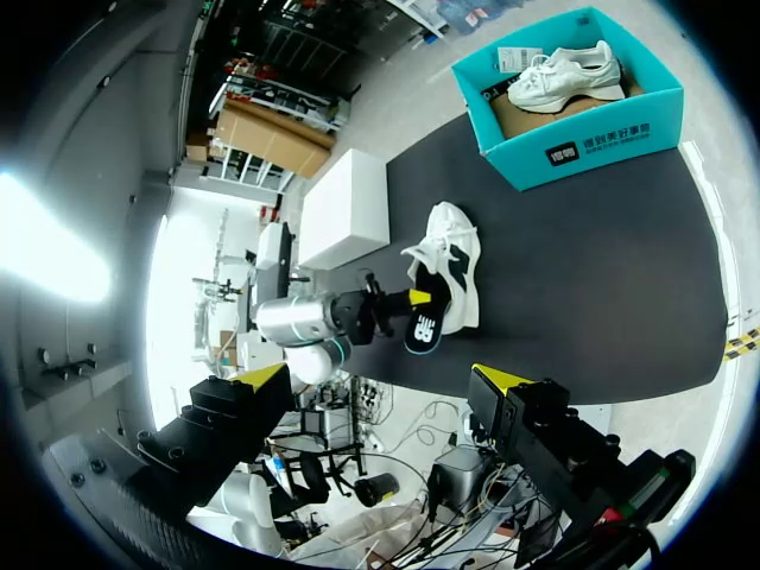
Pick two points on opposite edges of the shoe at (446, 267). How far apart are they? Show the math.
True size ≈ 14.8 cm
Edges: (409, 276), (478, 260)
Size in the image = √((478 - 409)² + (276 - 260)²) = 71 px
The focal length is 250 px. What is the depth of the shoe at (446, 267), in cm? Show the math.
Distance from the camera = focal length · true size / size in the image = 250 · 14.8 / 71 = 52.1 cm
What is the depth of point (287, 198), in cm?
459.6
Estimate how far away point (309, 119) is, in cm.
288.0
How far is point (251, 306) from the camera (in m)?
2.450
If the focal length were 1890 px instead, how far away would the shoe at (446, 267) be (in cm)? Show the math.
Distance from the camera = focal length · true size / size in the image = 1890 · 14.8 / 71 = 394.0 cm
